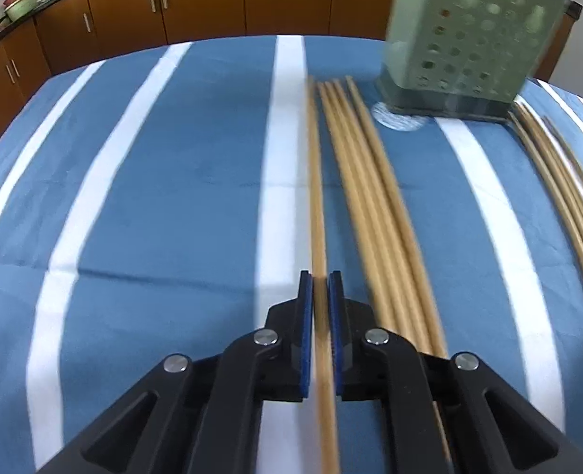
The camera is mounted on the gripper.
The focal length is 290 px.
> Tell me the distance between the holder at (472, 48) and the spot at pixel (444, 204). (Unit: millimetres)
118 millimetres.
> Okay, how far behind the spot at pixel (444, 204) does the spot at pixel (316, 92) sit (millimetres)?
56 millimetres.
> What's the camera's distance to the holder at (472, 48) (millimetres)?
142 millimetres.
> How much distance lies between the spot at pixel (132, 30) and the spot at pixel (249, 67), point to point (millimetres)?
1254 millimetres.
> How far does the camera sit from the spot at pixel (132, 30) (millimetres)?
931 millimetres.
